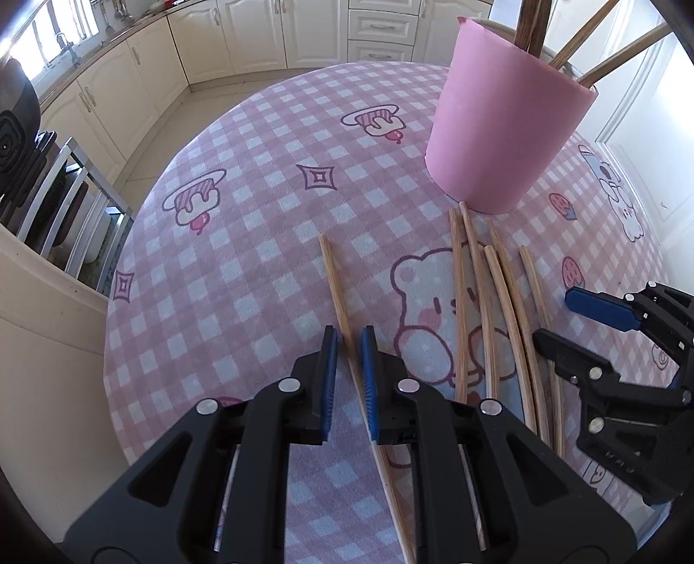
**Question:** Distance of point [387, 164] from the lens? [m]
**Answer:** About 0.174m

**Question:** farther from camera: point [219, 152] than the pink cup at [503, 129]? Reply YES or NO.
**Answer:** YES

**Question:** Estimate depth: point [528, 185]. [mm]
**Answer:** About 138mm

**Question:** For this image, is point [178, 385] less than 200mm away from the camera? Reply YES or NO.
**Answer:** YES

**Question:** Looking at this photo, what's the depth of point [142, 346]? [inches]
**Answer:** About 4.7in

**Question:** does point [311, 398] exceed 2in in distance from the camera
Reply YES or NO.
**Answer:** YES

